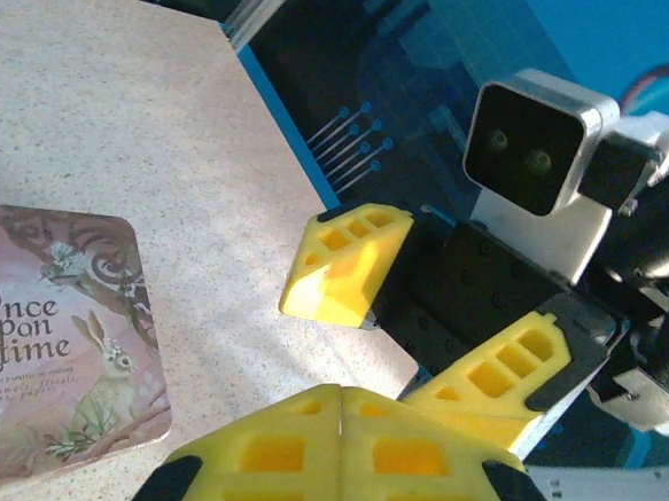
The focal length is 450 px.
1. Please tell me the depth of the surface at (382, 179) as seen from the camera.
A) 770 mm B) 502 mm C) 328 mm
A
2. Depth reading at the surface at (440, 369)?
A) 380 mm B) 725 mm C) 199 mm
C
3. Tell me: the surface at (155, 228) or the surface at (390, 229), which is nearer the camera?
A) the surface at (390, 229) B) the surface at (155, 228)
A
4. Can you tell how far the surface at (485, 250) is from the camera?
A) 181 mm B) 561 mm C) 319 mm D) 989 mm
A
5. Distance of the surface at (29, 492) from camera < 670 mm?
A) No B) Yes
B
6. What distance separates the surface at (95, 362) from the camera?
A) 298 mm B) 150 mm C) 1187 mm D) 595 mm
A
